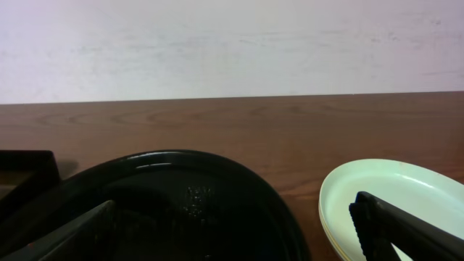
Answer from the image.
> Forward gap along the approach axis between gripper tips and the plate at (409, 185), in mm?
~173 mm
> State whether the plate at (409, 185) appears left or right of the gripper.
Right
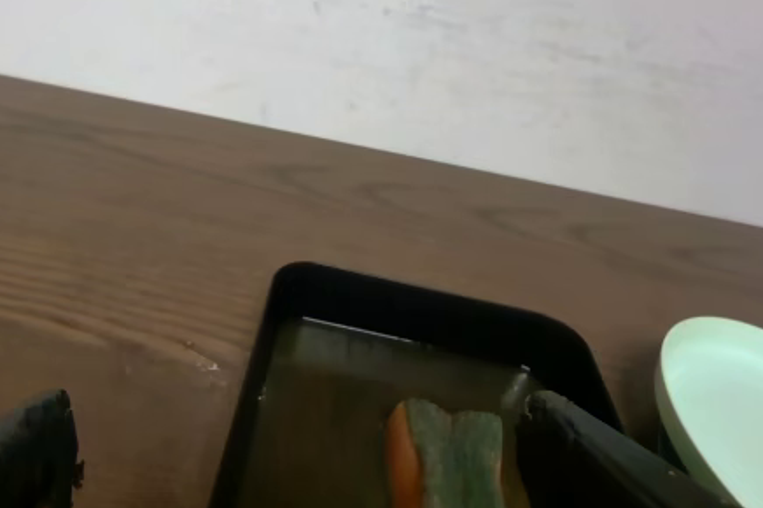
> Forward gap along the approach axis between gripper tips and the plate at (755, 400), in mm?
~187 mm
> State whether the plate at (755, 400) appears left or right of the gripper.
Right
